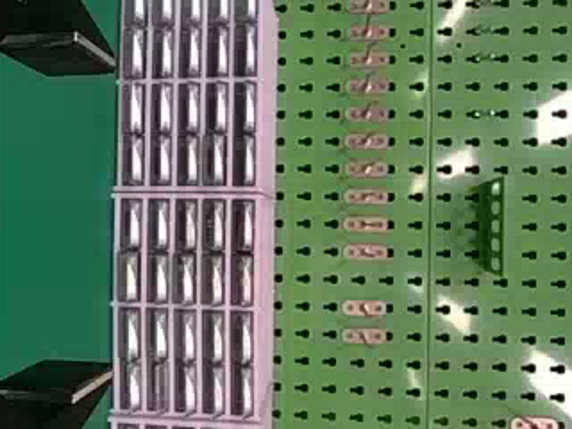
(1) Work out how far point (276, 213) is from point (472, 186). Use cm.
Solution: About 35.3cm apart.
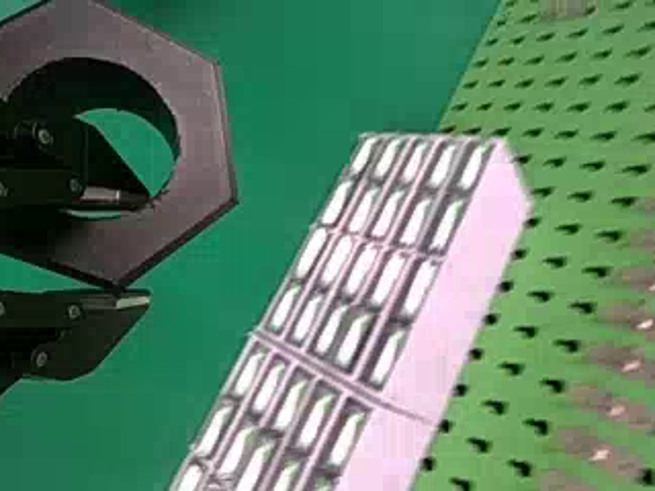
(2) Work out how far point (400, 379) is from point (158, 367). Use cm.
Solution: About 27.9cm apart.
